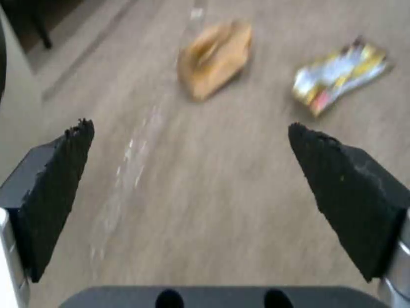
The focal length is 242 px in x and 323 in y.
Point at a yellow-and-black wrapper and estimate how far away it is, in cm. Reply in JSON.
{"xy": [339, 75], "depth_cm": 42.2}
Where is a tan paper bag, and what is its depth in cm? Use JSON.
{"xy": [214, 57], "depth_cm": 49.3}
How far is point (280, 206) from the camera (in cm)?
32.4
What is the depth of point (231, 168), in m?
0.378
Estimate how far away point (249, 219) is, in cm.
32.3
